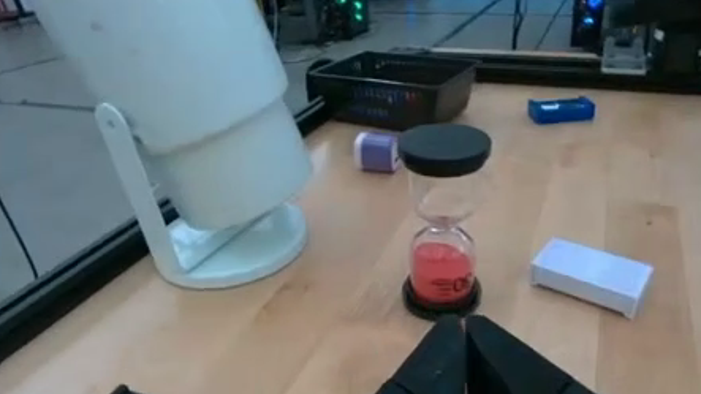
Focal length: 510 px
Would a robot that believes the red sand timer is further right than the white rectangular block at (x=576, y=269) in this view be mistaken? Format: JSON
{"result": "yes"}
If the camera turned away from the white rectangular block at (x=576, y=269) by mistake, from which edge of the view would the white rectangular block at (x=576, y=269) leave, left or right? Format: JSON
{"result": "right"}
